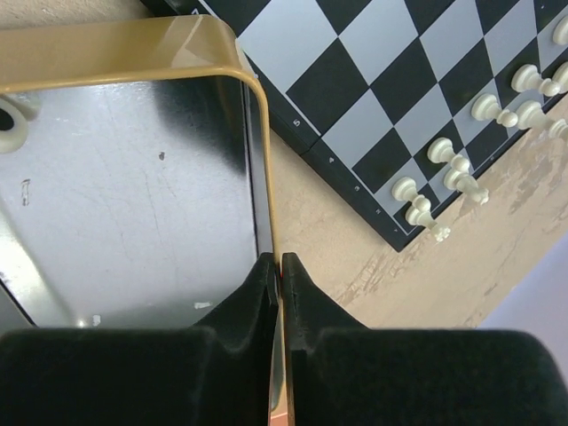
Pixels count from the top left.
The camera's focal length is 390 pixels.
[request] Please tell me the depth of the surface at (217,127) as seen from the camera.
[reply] About 157 millimeters
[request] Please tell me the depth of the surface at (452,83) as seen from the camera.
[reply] About 207 millimeters
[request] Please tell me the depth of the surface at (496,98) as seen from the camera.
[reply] About 233 millimeters
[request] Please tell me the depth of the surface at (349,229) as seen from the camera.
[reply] About 270 millimeters
